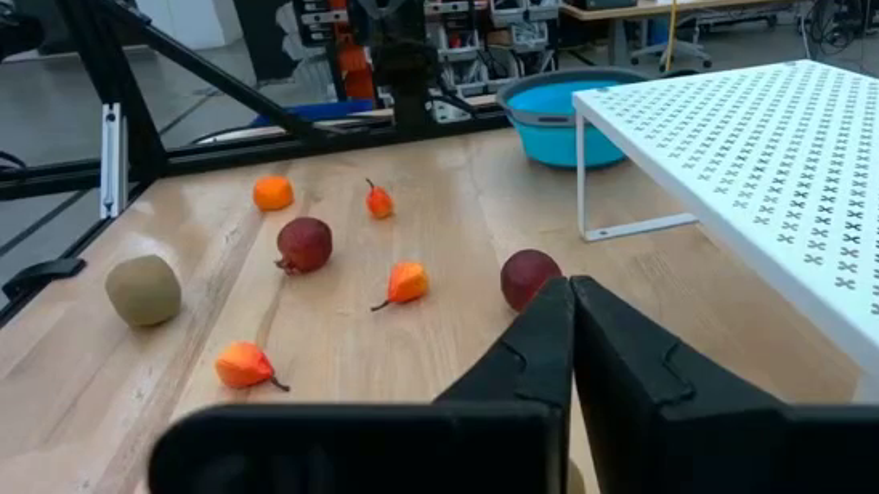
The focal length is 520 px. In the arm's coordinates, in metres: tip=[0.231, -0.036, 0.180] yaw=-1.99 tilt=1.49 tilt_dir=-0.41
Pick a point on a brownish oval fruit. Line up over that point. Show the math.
Brownish oval fruit: at (530, 268)
Where the gripper would land: below the image
Gap right in the image ≈ -0.012 m
Gap up in the image ≈ 0.236 m
Image right, in the arm's axes = (cos(yaw), sin(yaw)) = (cos(-1.99), sin(-1.99)) = (-0.407, -0.913)
Image up, in the arm's axes = (-sin(yaw), cos(yaw)) = (0.913, -0.407)
Move = gap right · image right + gap up · image up = -0.012 · (-0.407, -0.913) + 0.236 · (0.913, -0.407) = (0.220, -0.085) m
Goal = tip + move = (0.231, -0.036) + (0.220, -0.085) = (0.451, -0.121) m
Distance to move = √(0.220² + (-0.085)²) = 0.236 m
Lined up already (within 0.02 m)? 0.236 ≥ 0.02, so no
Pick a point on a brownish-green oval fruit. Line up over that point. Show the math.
Brownish-green oval fruit: at (145, 292)
Where the gripper would land: below the image
Gap right in the image ≈ -0.314 m
Gap up in the image ≈ 0.245 m
Image right, in the arm's axes = (cos(yaw), sin(yaw)) = (cos(-1.99), sin(-1.99)) = (-0.407, -0.913)
Image up, in the arm's axes = (-sin(yaw), cos(yaw)) = (0.913, -0.407)
Move = gap right · image right + gap up · image up = -0.314 · (-0.407, -0.913) + 0.245 · (0.913, -0.407) = (0.351, 0.187) m
Goal = tip + move = (0.231, -0.036) + (0.351, 0.187) = (0.582, 0.151) m
Distance to move = √(0.351² + 0.187²) = 0.398 m
Lined up already (within 0.02 m)? 0.398 ≥ 0.02, so no
